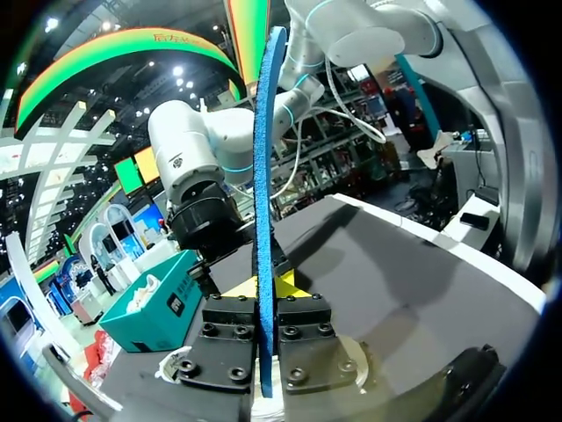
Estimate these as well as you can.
Out of the blue insole seen at (262, 158) and the point at (394, 267), which is closer in? the blue insole seen at (262, 158)
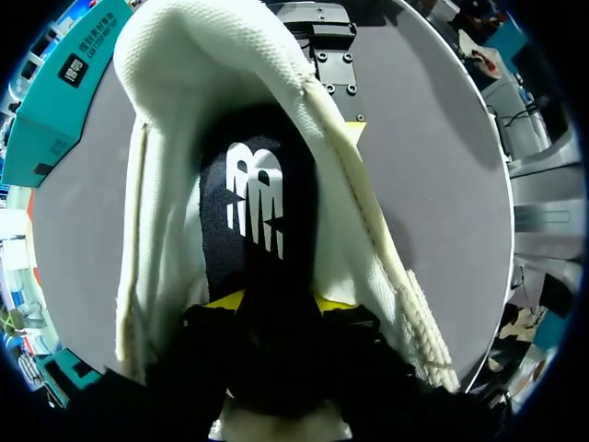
Out of the point at (230, 243) and the point at (405, 296), which is closer in? the point at (405, 296)
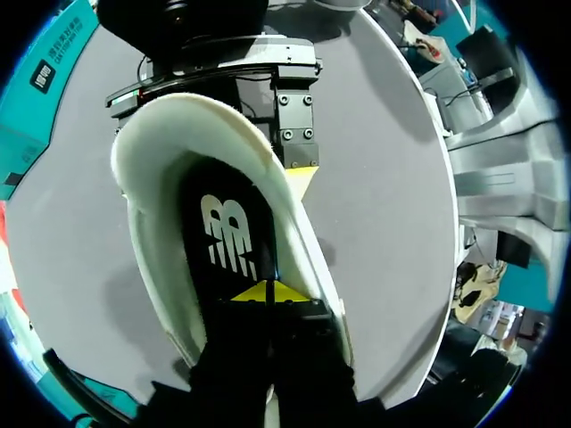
Out of the point at (362, 259) and the point at (217, 209), which is closer in? the point at (217, 209)
